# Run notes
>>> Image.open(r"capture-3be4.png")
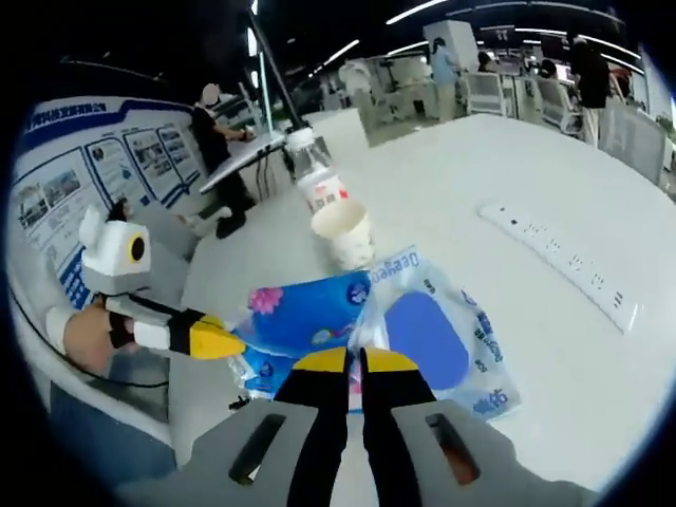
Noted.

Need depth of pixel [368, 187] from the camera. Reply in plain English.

Close to 46.6 cm.

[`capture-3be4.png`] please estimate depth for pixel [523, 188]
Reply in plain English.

Depth: 30.4 cm.

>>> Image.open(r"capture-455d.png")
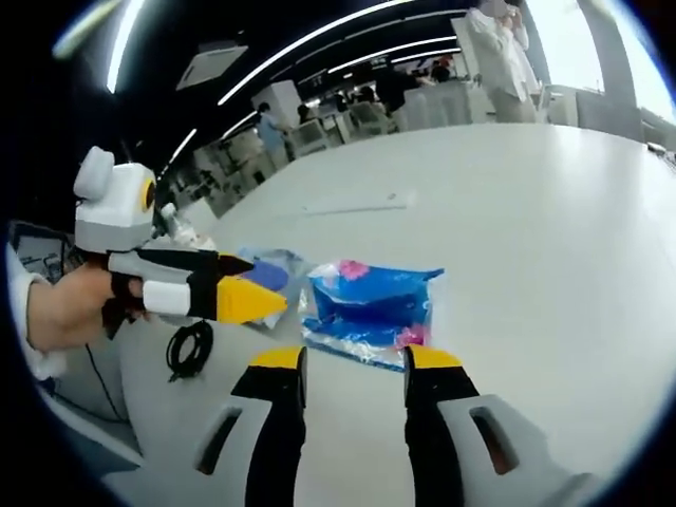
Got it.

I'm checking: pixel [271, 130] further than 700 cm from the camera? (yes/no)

No

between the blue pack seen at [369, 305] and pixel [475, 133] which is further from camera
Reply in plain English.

That would be pixel [475, 133].

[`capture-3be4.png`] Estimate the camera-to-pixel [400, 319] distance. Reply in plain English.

I'd estimate 21.0 cm.

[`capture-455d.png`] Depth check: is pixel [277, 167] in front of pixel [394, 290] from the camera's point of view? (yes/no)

No

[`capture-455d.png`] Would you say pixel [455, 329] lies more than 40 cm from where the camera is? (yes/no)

No

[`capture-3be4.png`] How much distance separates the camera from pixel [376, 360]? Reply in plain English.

Depth: 8.7 cm.

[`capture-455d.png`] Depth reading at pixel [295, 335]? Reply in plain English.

Looks like 22.5 cm.

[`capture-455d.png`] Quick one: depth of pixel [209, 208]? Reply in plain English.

187.2 cm from the camera.

